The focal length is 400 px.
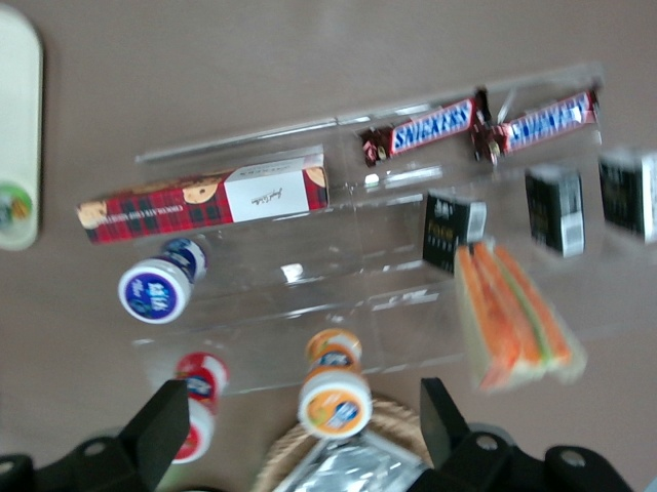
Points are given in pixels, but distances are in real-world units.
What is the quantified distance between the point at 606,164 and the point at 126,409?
27.01 inches

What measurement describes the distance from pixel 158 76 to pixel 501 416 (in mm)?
649

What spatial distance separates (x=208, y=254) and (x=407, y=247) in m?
0.249

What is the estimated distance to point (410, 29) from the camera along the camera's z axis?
42.5 cm

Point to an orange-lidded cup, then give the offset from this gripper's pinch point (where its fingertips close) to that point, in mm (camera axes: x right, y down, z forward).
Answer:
(334, 398), offset (10, 57, 132)

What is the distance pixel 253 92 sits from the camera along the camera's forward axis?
445mm

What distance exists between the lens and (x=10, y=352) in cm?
54.2

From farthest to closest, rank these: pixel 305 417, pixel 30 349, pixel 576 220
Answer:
pixel 30 349 > pixel 576 220 > pixel 305 417

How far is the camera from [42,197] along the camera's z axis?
1.570 ft

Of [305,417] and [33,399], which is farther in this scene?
[33,399]

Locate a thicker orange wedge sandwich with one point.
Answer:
[518, 318]

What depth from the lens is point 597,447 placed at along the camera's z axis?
60.9cm

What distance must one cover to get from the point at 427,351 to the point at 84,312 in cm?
46.8

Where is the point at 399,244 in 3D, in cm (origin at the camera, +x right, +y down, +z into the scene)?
(8.3, -0.3, 49.6)

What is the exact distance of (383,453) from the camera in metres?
0.529

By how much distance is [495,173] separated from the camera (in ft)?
1.539

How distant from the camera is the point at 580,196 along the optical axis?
0.365 meters

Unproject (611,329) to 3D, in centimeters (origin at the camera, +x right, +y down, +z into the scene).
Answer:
(38.7, 11.6, 54.4)
